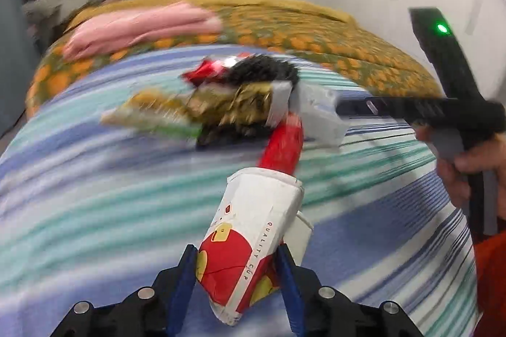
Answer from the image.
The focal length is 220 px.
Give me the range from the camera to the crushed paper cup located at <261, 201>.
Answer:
11.8 cm.
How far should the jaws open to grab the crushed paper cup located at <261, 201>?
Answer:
3.7 cm.
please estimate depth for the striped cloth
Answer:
15.0 cm.
